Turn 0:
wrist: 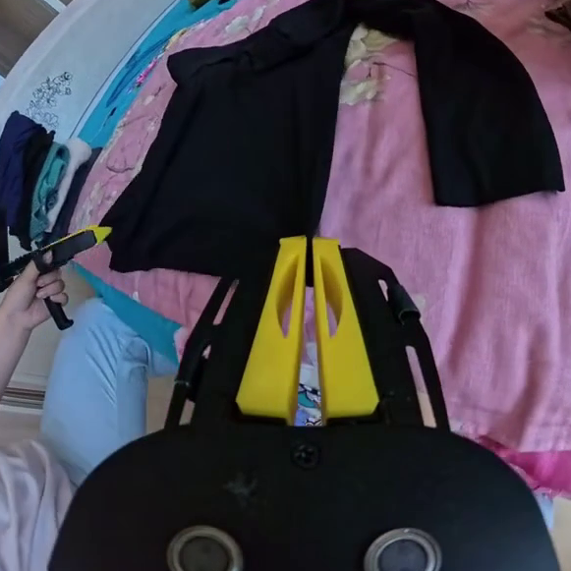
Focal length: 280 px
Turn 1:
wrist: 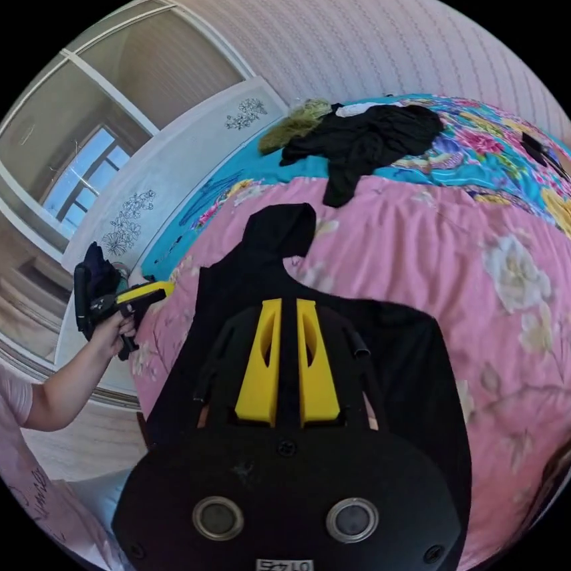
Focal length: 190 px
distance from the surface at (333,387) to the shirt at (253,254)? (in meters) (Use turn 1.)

~0.347 metres

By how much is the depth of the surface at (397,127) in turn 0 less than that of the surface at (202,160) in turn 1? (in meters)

0.764 metres

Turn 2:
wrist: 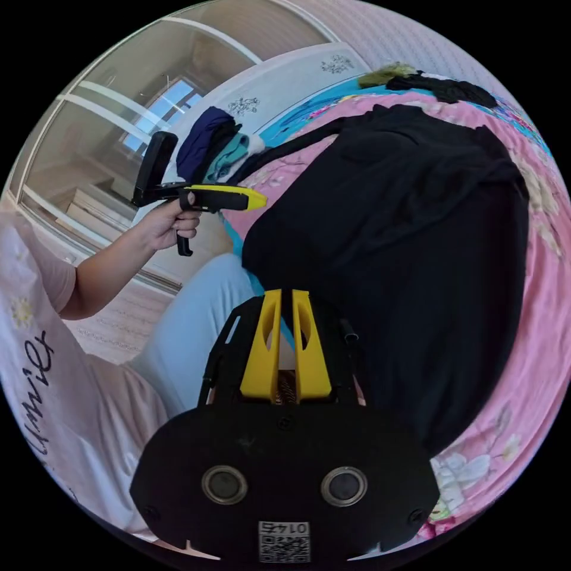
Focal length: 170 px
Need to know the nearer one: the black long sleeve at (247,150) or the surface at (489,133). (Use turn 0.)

the surface at (489,133)

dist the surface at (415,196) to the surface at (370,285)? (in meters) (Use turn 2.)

~0.123 metres

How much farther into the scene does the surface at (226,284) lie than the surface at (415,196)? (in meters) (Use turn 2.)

~0.208 metres

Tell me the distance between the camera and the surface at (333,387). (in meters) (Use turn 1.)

~0.064 metres

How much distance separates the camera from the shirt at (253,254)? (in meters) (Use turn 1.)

~0.385 metres

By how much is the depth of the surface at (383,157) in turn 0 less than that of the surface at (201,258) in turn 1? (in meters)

0.334 metres

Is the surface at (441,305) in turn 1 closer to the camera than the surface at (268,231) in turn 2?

yes

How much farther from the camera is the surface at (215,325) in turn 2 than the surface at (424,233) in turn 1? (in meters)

0.065 metres

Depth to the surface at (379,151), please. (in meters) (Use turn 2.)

~0.179 metres

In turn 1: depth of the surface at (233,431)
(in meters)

~0.044 metres

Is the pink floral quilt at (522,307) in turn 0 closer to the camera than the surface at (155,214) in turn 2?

yes

